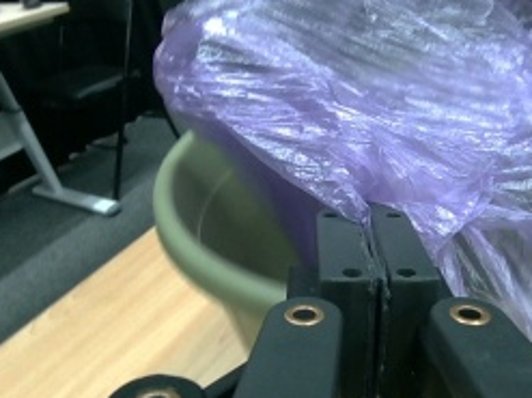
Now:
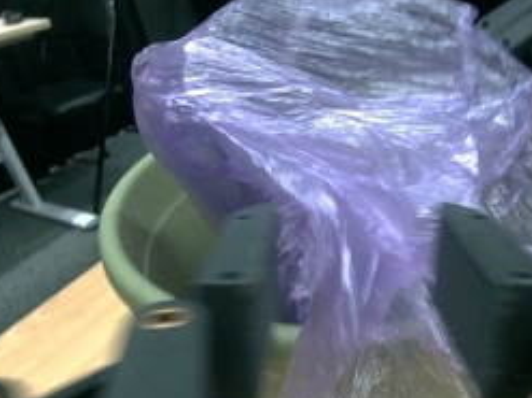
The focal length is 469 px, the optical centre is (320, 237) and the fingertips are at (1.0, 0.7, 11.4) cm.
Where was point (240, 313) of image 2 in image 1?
[365, 307]
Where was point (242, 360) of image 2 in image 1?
[364, 353]
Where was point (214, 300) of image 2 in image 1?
[336, 295]
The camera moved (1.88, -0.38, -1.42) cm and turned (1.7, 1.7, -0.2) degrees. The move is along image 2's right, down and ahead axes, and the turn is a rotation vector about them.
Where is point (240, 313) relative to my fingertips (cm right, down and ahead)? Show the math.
In image 1: (365, 307)
Lens distortion: small
With the camera's turn undone = (365, 307) rotated by (-1.7, -1.7, 0.2) degrees = (351, 321)
Shift in x = 351 - 240 = 111 px
Pixels from centre = 351 - 320 = 31 px
Depth = (focal length * move right - pixels from centre * move ahead) / shift = (469 * 1.88 - 31 * (-1.42)) / 111 = (881.72 - (-44.02)) / 111 = 925.74 / 111 = 8.3 cm
Right of the camera = (x - centre x) * depth / focal length = (240 - 320) * 8.3 / 469 = -1.4 cm
Down from the camera = (y - centre y) * depth / focal length = (313 - 237) * 8.3 / 469 = 1.3 cm
Offset = (right, down, depth) - fingertips = (-1.4, 1.3, 8.3) - (1.0, 0.7, 11.4) = (-2.4, 0.6, -3.1) cm
Would closing now pinch that exact spot? maybe
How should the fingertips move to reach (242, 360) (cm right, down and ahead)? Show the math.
In image 1: (364, 353)
Lens distortion: small
With the camera's turn undone = (364, 353) rotated by (-1.7, -1.7, 0.2) degrees = (350, 368)
Shift in x = 350 - 242 = 108 px
Pixels from centre = 350 - 320 = 30 px
Depth = (focal length * move right - pixels from centre * move ahead) / shift = (469 * 1.88 - 30 * (-1.42)) / 108 = (881.72 - (-42.6)) / 108 = 924.32 / 108 = 8.6 cm
Right of the camera = (x - centre x) * depth / focal length = (242 - 320) * 8.6 / 469 = -1.4 cm
Down from the camera = (y - centre y) * depth / focal length = (360 - 237) * 8.6 / 469 = 2.3 cm
Offset = (right, down, depth) - fingertips = (-1.4, 2.3, 8.6) - (1.0, 0.7, 11.4) = (-2.4, 1.6, -2.8) cm
Would closing now pinch that exact spot? maybe
